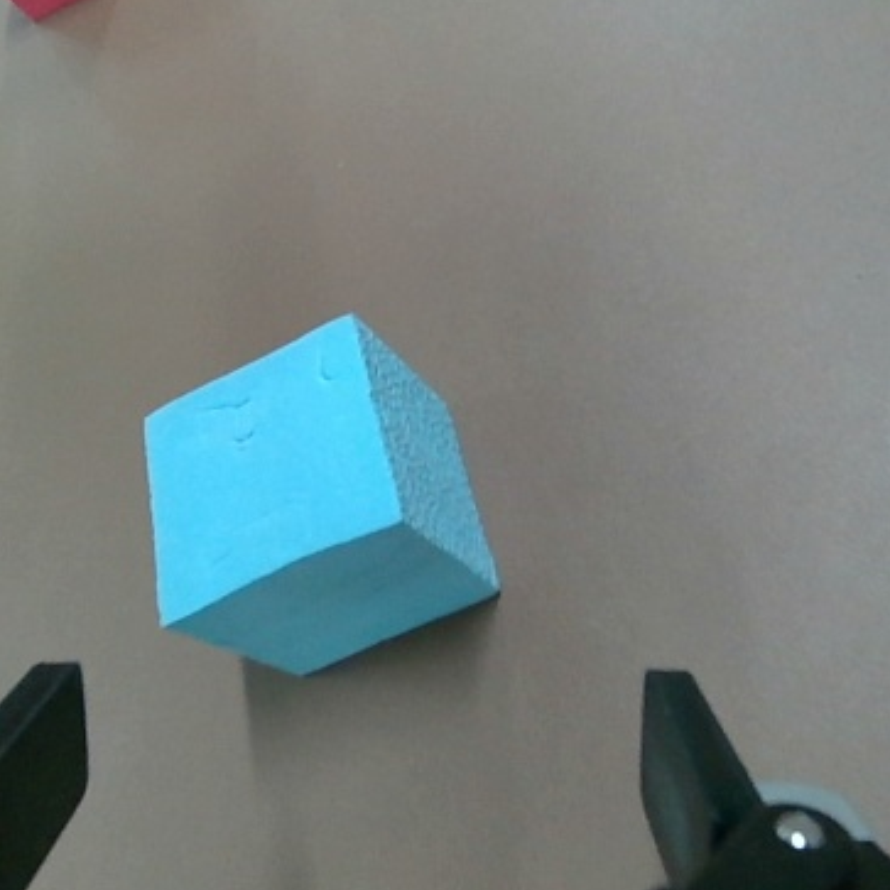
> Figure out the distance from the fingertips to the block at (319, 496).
55 millimeters.
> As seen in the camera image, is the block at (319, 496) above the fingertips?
Yes.
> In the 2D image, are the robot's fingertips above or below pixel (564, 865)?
Above.
